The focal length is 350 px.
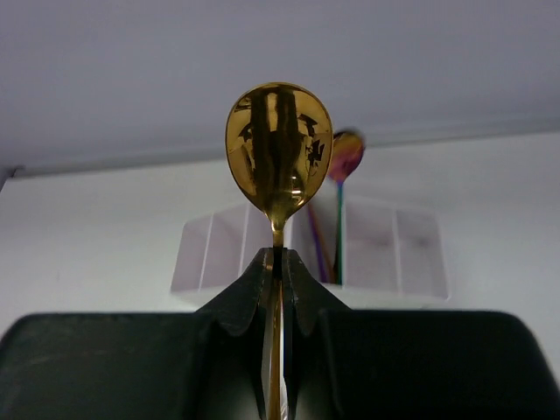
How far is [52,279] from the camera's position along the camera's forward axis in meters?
0.517

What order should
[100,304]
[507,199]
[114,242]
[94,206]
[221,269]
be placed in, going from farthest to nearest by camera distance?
[94,206], [114,242], [100,304], [507,199], [221,269]

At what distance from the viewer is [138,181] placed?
57.8 cm

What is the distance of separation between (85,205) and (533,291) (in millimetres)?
646

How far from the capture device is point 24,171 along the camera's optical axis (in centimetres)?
66.0

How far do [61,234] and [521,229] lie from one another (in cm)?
66.2

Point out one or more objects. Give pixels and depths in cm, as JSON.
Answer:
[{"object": "gold spoon", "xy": [279, 150], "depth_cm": 12.1}]

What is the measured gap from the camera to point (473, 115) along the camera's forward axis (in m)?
0.481

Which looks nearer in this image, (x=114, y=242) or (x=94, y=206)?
(x=114, y=242)

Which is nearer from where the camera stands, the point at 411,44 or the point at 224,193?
the point at 411,44

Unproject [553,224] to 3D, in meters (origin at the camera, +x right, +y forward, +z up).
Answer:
(0.329, 0.405, -0.019)

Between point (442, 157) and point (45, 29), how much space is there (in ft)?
1.726

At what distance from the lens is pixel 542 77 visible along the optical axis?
41.9 centimetres

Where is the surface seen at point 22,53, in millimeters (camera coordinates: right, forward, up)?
(-320, 428, 195)

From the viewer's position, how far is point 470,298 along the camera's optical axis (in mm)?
384

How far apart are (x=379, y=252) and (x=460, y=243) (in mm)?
132

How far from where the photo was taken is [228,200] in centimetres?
51.9

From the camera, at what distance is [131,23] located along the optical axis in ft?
1.259
